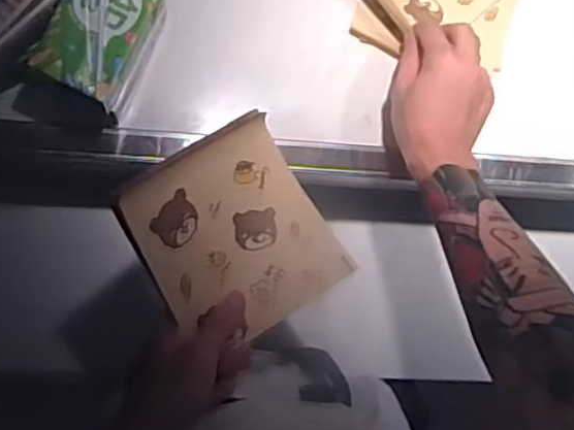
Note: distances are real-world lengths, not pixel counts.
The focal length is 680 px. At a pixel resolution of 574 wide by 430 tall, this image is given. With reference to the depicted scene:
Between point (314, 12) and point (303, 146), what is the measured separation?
130 millimetres

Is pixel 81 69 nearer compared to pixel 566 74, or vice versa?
pixel 81 69

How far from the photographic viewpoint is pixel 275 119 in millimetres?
625

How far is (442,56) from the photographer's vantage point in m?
0.549

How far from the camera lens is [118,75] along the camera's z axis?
20.32 inches

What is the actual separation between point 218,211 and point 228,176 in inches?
1.09

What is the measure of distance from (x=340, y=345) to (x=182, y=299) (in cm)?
29.6

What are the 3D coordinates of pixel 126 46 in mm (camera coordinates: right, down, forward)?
(-123, -128, 513)

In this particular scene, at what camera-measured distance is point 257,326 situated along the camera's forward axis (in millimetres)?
482

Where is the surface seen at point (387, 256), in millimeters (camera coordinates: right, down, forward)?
(107, 44, 728)

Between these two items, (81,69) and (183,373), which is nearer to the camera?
(183,373)

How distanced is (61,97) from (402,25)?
310 mm

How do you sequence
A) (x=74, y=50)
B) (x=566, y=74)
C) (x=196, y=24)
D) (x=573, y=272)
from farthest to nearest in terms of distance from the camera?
1. (x=573, y=272)
2. (x=566, y=74)
3. (x=196, y=24)
4. (x=74, y=50)

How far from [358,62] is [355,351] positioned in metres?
0.294

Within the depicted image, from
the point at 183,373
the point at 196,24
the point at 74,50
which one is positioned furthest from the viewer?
the point at 196,24

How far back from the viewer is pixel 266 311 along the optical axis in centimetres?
48.7

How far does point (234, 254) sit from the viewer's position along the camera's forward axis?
488mm

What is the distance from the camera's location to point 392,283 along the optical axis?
729 mm

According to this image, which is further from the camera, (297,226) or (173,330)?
(297,226)

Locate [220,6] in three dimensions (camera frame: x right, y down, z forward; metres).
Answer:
(-0.062, -0.193, 0.631)

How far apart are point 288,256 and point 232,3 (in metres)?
0.267

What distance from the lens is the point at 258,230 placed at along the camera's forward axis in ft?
1.641

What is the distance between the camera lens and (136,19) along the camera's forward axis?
522 mm
